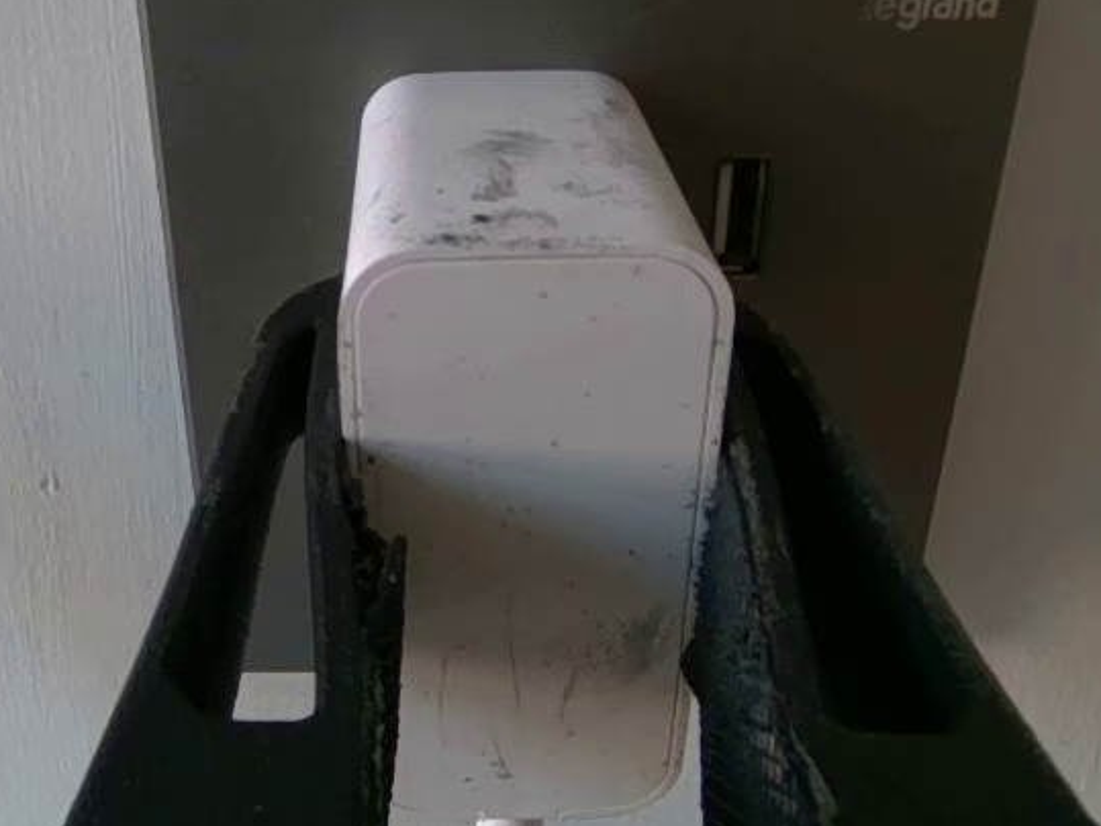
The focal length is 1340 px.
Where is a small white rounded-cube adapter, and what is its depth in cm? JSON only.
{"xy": [532, 426], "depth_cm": 10.6}
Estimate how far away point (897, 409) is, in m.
0.152
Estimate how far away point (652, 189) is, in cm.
11.0
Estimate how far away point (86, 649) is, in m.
0.176
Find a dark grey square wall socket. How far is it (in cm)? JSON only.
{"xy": [850, 140], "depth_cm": 13.7}
